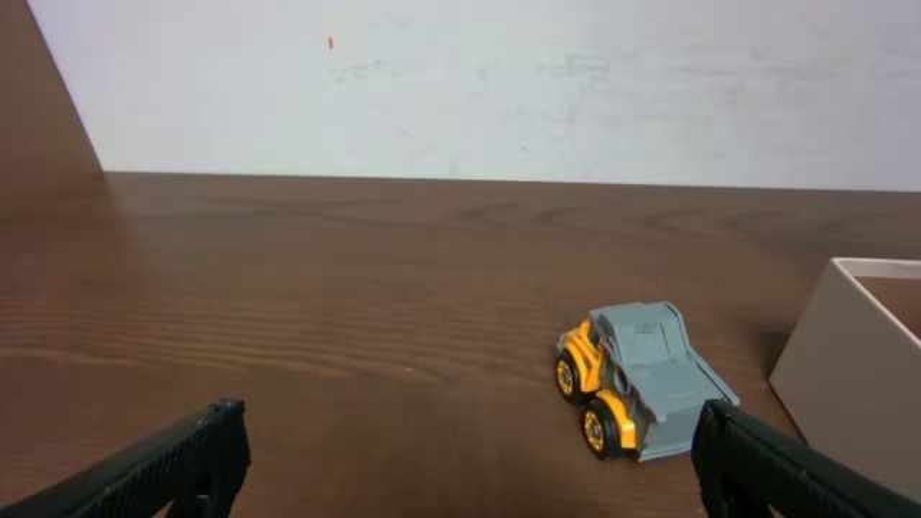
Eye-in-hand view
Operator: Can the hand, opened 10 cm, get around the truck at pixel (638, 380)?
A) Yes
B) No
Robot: A
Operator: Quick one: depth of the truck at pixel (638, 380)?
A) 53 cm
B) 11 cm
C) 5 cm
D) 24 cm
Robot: D
